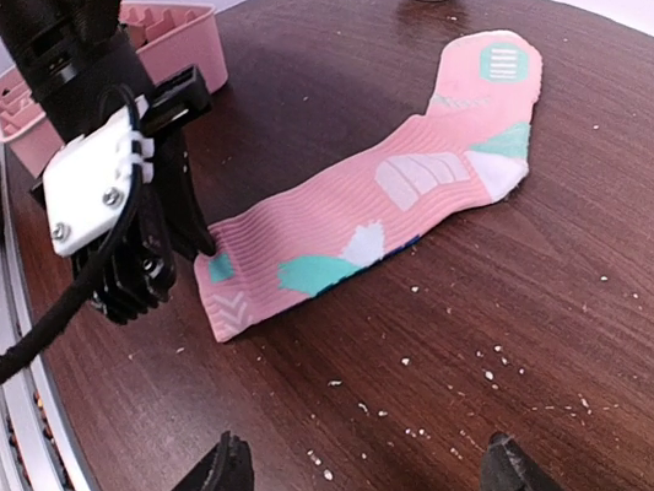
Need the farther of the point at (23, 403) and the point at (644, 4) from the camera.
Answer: the point at (644, 4)
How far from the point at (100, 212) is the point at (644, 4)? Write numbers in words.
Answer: twenty-five inches
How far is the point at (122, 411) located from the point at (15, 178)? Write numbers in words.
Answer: fourteen inches
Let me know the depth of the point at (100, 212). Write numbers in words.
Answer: five inches
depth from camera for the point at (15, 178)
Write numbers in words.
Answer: fifteen inches
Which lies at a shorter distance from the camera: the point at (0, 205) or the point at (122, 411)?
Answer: the point at (122, 411)
